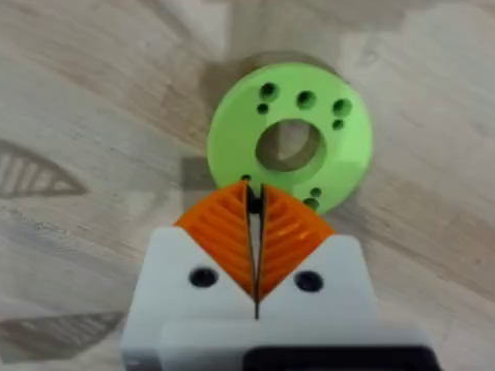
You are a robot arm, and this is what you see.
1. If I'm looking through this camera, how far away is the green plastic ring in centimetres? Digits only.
16.2
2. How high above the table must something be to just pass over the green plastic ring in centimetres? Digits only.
4.8
